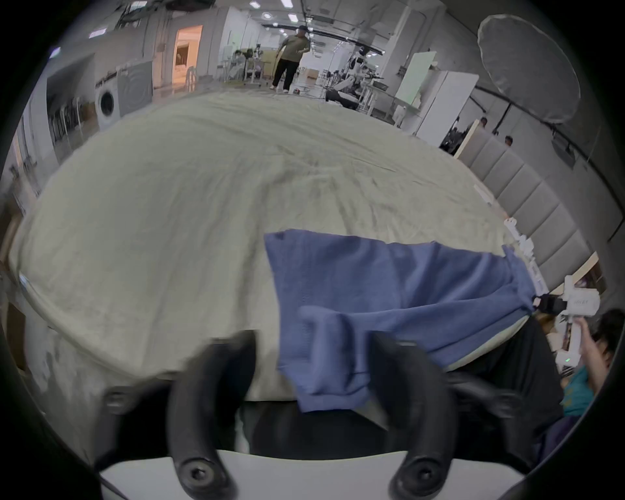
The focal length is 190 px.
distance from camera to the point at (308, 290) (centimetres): 15
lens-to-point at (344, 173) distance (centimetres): 28
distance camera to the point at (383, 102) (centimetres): 384
